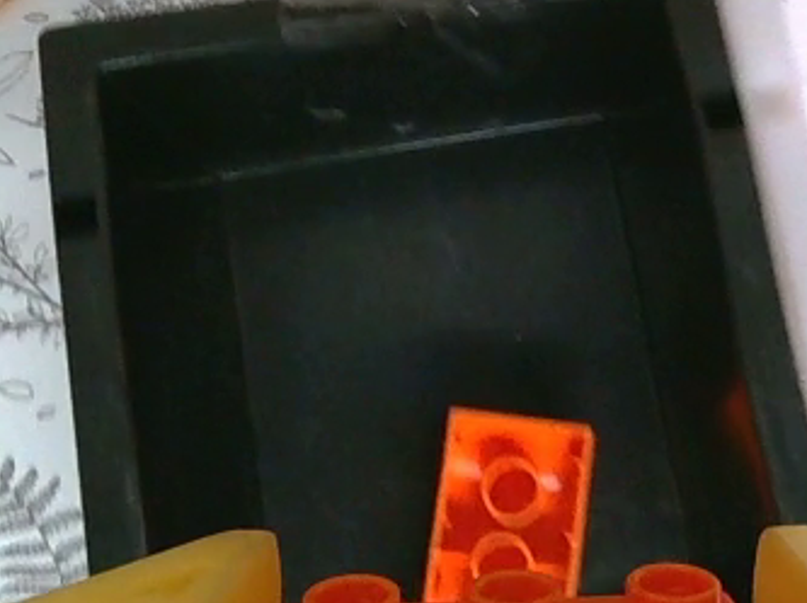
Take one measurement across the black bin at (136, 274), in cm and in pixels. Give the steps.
Real size ≈ 11.8 cm
Edge pixels: (70, 370), (772, 266)
Size in pixels = √((772 − 70)² + (370 − 266)²) = 710 px
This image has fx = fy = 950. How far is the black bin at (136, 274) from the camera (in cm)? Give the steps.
Distance from the camera = focal length × real size ÷ size in pixels = 950 × 11.8 ÷ 710 = 15.8 cm
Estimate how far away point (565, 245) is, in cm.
23.6
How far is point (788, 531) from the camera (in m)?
0.090
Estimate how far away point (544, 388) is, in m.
0.230
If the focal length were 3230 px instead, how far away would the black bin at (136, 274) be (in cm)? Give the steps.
Distance from the camera = focal length × real size ÷ size in pixels = 3230 × 11.8 ÷ 710 = 53.7 cm
